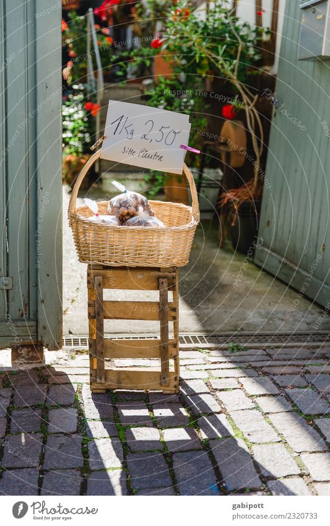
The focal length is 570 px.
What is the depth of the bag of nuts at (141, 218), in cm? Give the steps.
Opposite edges: (123, 224), (164, 224)
Real span ≈ 18.0 cm
Span in the image = 164 - 123 = 41 px
Depth = focal length · real span / span in the image = 570 · 18.0 / 41 = 250.2 cm
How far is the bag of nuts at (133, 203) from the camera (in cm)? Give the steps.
Opposite edges: (108, 212), (153, 212)
Real span ≈ 20.3 cm
Span in the image = 153 - 108 = 45 px
Depth = focal length · real span / span in the image = 570 · 20.3 / 45 = 257.1 cm
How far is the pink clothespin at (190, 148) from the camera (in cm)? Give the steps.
Opposite edges: (180, 146), (200, 152)
Real span ≈ 9.9 cm
Span in the image = √((200 - 180)² + (152 - 146)²) = 21 px
Depth = focal length · real span / span in the image = 570 · 9.9 / 21 = 268.7 cm
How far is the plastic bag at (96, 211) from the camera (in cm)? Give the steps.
Opposite edges: (84, 198), (118, 225)
Real span ≈ 19.2 cm
Span in the image = √((118 - 84)² + (225 - 198)²) = 43 px
Depth = focal length · real span / span in the image = 570 · 19.2 / 43 = 254.5 cm
